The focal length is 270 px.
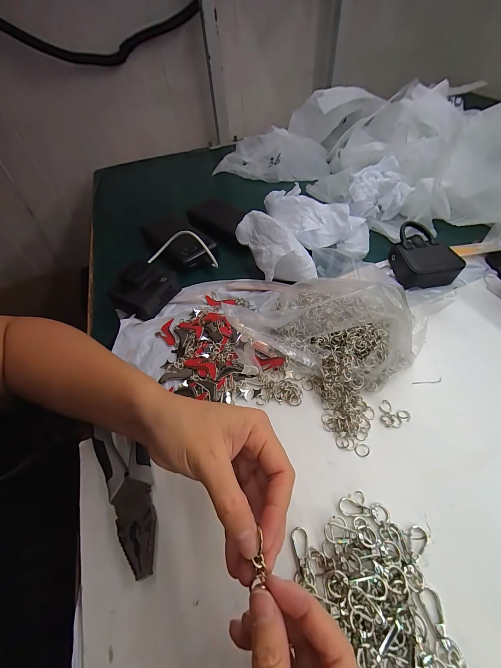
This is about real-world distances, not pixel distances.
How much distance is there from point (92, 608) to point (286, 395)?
0.230 metres

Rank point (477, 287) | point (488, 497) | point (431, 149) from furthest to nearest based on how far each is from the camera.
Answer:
point (431, 149), point (477, 287), point (488, 497)

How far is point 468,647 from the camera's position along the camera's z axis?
0.179 meters

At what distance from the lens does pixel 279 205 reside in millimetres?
434

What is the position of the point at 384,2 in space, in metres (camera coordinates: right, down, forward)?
(0.341, -0.845, 0.695)

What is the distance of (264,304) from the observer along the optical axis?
38.8 centimetres

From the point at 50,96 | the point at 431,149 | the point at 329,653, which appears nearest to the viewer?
the point at 329,653

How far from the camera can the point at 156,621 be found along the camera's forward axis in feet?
0.654

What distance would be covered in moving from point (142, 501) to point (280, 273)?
302 millimetres

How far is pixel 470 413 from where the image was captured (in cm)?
27.5

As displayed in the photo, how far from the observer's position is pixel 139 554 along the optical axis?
20.8cm

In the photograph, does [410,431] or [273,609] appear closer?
[273,609]

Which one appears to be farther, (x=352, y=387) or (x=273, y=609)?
(x=352, y=387)

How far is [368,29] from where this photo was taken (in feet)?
2.358

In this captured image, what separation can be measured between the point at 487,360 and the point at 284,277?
25.8 centimetres

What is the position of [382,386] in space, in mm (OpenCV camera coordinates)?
(140, 56, 289)

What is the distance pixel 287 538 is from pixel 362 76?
1162 mm

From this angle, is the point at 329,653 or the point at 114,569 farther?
the point at 114,569

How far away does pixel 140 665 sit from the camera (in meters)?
0.185

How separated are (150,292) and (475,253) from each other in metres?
0.481

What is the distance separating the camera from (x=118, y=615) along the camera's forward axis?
20.2 centimetres

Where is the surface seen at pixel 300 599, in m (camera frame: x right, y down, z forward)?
(0.026, 0.139, 0.143)

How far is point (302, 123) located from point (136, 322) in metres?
0.582
